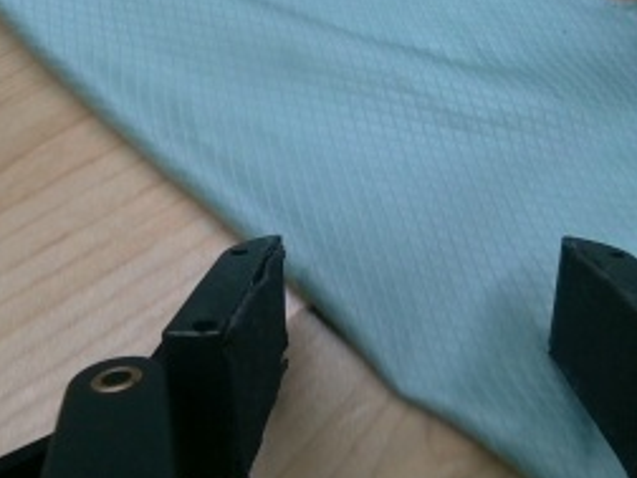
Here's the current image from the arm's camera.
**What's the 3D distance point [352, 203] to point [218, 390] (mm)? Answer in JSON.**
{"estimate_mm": 63}

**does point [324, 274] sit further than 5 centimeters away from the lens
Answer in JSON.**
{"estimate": true}

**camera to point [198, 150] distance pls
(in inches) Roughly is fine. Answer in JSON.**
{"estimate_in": 5}

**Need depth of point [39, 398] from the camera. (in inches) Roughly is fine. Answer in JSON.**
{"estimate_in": 4}

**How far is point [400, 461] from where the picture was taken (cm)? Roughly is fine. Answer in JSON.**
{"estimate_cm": 10}

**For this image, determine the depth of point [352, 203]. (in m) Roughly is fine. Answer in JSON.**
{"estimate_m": 0.12}

